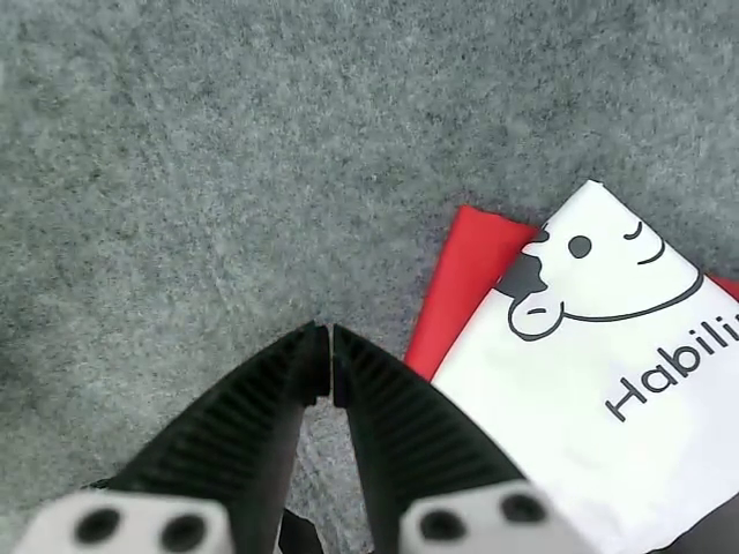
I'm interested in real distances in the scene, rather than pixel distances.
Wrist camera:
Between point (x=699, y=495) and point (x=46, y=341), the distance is 33.0 cm.
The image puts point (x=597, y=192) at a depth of 22.5 cm.
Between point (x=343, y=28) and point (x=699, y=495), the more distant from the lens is point (x=699, y=495).
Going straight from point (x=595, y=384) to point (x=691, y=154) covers 11.5 cm.
